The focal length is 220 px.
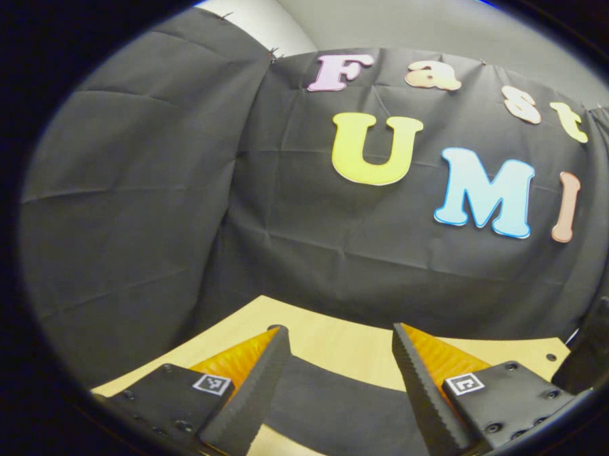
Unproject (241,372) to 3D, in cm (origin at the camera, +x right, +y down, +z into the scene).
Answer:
(-3.5, 8.1, 8.2)

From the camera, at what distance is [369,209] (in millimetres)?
725

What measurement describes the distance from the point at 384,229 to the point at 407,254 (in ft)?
0.420

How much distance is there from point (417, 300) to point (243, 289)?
84.2cm

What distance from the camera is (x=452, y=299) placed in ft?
1.877

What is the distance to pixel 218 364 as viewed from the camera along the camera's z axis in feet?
0.286

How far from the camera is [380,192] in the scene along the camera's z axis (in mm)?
711

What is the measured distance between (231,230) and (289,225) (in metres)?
0.385

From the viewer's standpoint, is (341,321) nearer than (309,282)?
Yes

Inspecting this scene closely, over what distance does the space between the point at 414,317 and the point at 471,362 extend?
69.4 cm

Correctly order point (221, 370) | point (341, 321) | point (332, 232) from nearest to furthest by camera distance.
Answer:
point (221, 370) < point (341, 321) < point (332, 232)

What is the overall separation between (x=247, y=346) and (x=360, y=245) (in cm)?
66.4

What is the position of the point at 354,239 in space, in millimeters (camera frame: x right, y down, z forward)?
(175, 46, 747)

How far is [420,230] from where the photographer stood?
64.9 centimetres

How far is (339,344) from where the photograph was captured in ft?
1.498

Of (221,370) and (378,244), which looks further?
(378,244)

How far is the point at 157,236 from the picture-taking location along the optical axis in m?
0.787

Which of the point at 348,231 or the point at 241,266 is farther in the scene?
the point at 241,266

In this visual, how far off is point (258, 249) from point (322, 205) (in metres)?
0.384

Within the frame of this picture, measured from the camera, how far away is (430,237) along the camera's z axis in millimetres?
632

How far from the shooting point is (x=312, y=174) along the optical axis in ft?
2.776

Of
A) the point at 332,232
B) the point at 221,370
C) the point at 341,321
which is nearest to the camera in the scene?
the point at 221,370

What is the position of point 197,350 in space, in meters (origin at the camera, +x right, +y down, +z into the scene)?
(-0.254, 0.303, 0.368)
